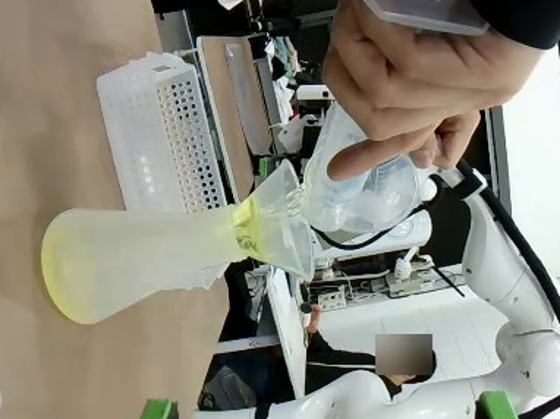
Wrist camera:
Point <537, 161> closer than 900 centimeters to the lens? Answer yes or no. yes
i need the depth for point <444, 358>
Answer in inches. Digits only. 153.0
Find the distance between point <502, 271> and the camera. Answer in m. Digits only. 0.698
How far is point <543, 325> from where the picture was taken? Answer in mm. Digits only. 701
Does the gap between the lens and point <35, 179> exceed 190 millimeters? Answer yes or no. yes
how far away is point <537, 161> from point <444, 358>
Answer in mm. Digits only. 1842
